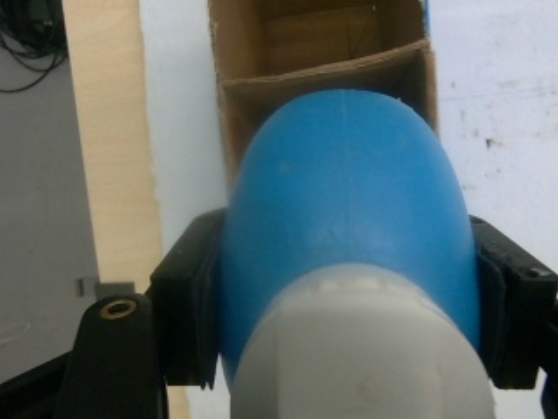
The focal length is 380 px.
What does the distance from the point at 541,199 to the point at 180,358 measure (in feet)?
1.113

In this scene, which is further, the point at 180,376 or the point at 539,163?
the point at 539,163

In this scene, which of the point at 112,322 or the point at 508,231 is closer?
the point at 112,322

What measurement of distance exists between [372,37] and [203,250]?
0.985 ft

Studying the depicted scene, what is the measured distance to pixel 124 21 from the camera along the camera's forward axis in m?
0.368

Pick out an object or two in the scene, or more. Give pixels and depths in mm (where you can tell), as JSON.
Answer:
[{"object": "blue bottle", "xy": [347, 199]}, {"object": "cardboard divider", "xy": [321, 74], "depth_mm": 169}, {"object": "box", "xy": [229, 105], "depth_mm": 182}]

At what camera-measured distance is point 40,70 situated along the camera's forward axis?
1020 mm

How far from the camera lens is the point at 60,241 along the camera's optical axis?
1046 mm

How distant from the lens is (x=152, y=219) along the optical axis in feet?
1.241

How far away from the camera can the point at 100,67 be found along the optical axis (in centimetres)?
37.6

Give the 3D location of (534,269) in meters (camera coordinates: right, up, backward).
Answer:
(0.050, -0.012, -0.071)

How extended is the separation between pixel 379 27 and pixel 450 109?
0.303 feet

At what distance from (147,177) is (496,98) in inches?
12.80

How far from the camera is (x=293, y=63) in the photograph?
33.3 centimetres

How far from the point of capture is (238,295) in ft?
0.252

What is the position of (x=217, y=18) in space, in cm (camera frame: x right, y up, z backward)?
(-2.9, 9.2, -18.1)

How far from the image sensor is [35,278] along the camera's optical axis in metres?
1.072

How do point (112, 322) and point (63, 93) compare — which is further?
point (63, 93)
